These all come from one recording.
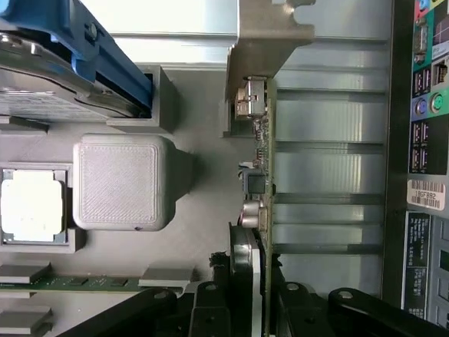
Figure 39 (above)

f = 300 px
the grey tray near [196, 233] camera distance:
0.229 m
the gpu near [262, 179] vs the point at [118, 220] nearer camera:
the point at [118, 220]
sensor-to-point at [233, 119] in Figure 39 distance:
0.192 m
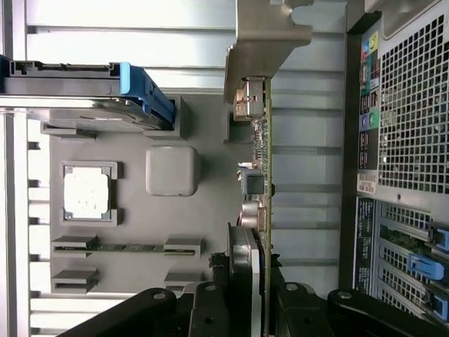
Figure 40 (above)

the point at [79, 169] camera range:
0.298 m
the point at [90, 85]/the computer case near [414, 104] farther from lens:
the computer case near [414, 104]
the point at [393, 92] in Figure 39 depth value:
0.213 m
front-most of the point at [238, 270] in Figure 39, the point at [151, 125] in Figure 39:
the point at [238, 270] in Figure 39
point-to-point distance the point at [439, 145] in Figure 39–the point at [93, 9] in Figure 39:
0.261 m
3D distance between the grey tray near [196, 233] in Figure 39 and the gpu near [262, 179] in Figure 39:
0.110 m
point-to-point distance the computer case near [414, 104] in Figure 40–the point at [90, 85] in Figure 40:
0.213 m
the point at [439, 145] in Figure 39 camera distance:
0.184 m
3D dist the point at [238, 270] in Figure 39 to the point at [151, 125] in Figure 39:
0.107 m
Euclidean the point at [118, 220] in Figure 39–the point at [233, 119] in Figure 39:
0.120 m
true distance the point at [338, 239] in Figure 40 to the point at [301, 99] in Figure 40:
0.151 m
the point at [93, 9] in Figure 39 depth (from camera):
0.232 m
